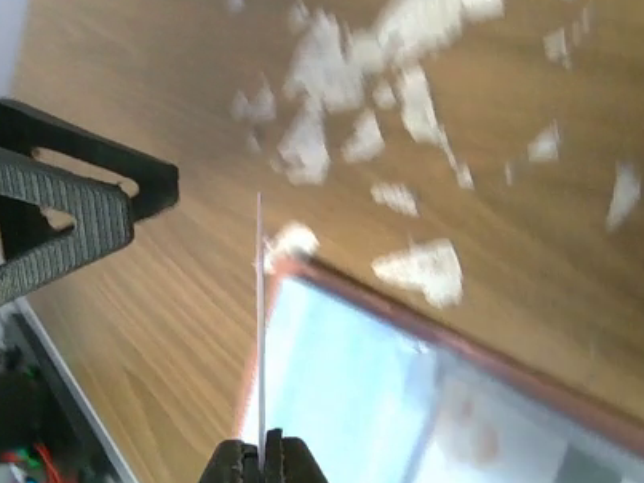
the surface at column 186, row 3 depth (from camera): 320 mm
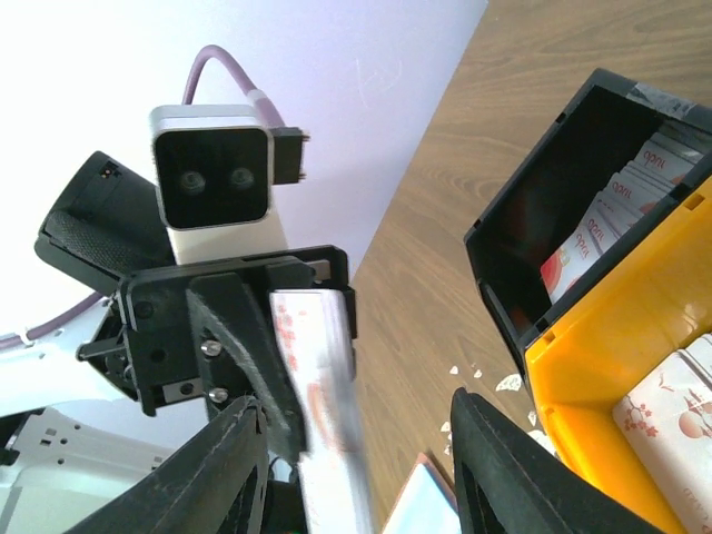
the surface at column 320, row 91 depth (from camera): 674 mm
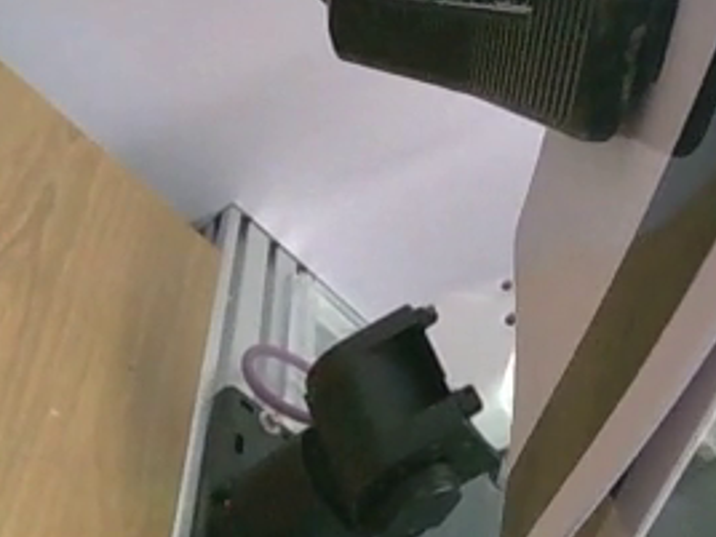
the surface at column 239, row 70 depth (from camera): 722 mm
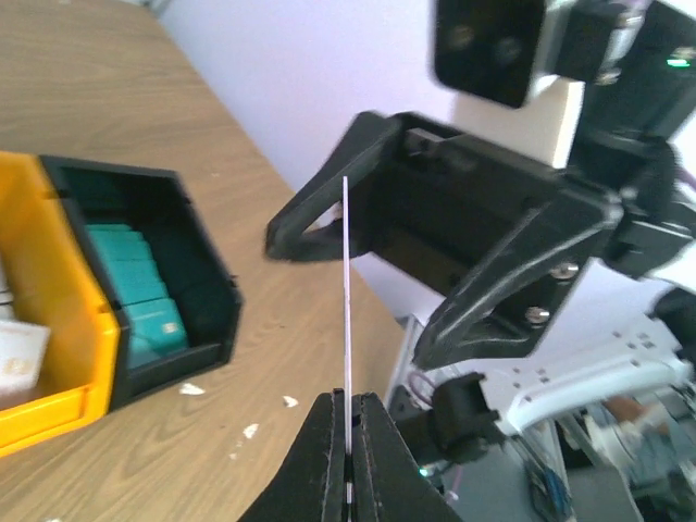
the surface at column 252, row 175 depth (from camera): 661 mm
